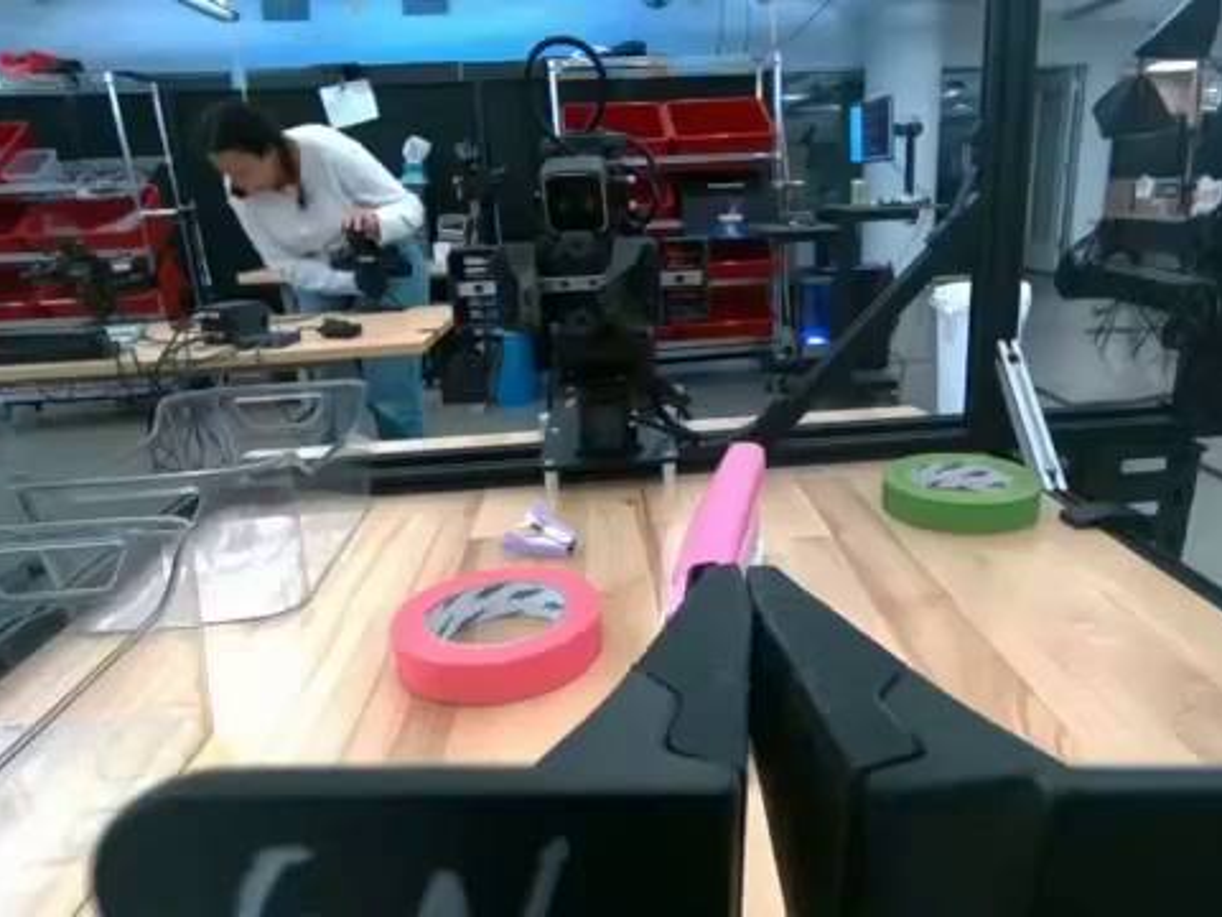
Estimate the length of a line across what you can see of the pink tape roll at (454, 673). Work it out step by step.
True span ≈ 11.2 cm
Edge pixels: (393, 646), (598, 626)
Span in the image = √((598 - 393)² + (646 - 626)²) = 206 px
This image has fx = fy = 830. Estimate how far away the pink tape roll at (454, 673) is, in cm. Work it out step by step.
Distance from the camera = focal length · true span / span in the image = 830 · 11.2 / 206 = 45.1 cm
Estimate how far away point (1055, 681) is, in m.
0.431
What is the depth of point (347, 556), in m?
0.627
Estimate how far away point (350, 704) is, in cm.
43.9
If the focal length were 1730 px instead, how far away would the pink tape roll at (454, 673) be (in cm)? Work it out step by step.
Distance from the camera = focal length · true span / span in the image = 1730 · 11.2 / 206 = 94.1 cm
